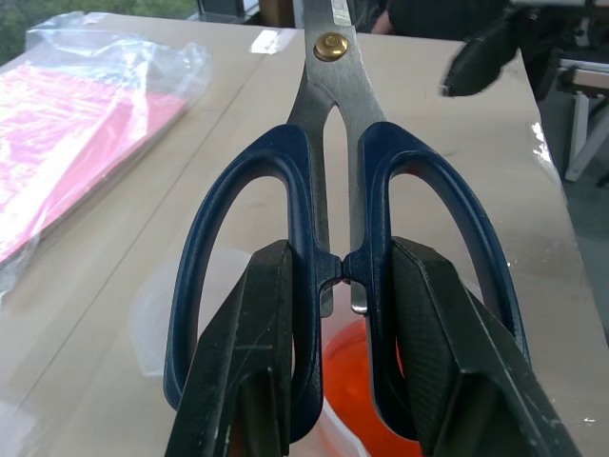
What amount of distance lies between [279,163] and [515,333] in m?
0.064

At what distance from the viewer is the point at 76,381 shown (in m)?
0.254

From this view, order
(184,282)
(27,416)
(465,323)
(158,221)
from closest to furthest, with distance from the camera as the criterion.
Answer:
(465,323), (184,282), (27,416), (158,221)

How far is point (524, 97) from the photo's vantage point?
45.7 cm

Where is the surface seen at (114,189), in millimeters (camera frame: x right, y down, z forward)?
(-191, -38, 378)

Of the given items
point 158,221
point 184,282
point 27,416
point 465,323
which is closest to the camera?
point 465,323

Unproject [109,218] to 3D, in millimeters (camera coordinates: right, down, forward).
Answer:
(-183, -9, 353)

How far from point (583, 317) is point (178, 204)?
1.138ft

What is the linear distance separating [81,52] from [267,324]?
20.56 inches

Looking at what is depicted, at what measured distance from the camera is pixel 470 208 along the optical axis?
90mm

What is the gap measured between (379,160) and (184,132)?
15.23 inches

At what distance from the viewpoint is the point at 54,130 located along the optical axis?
0.387m

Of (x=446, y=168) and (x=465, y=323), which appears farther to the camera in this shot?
(x=446, y=168)

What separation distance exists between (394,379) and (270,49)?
1.859 ft

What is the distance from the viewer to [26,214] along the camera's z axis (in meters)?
0.322

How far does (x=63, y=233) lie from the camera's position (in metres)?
0.341

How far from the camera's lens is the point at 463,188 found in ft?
0.300

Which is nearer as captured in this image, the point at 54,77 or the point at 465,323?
the point at 465,323

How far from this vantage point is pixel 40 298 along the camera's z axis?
0.986ft

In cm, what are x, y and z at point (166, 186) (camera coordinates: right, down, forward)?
(-13.9, -4.2, 37.9)

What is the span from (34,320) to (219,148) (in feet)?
0.769

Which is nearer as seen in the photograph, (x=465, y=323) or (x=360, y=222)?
(x=465, y=323)

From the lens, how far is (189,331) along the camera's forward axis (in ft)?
0.274
